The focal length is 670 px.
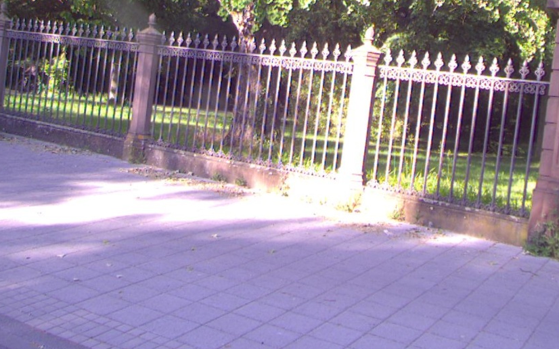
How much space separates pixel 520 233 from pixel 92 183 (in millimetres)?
5193

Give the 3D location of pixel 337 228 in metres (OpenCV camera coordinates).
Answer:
(0.64, 0.56, 7.45)

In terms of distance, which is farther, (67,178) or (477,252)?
(67,178)

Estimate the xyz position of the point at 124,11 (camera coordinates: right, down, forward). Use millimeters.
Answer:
(-6701, -6795, 28526)

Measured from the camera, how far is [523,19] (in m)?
10.6

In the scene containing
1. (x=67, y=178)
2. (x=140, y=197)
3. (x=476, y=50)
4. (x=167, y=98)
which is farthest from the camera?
(x=476, y=50)

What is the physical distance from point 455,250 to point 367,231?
1.01 metres

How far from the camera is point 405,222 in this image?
26.6 feet

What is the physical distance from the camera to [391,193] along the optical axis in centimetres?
819

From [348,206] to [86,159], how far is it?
418 centimetres

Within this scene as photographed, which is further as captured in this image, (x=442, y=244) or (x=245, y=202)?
(x=245, y=202)

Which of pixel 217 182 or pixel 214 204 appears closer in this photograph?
pixel 214 204

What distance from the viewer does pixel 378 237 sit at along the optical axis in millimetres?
7275

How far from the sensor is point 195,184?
29.9ft

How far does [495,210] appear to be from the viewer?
25.1 ft

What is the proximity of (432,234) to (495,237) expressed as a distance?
2.33ft

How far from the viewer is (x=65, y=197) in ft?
25.2

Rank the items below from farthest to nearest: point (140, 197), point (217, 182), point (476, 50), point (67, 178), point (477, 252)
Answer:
point (476, 50)
point (217, 182)
point (67, 178)
point (140, 197)
point (477, 252)

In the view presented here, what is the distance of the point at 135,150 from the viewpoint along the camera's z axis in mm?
10208

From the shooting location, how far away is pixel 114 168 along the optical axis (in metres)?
9.69

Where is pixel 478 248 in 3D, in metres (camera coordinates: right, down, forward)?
(2.10, 0.74, 7.13)

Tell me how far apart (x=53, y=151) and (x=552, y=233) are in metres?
7.36

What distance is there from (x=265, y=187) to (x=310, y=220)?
5.00 ft
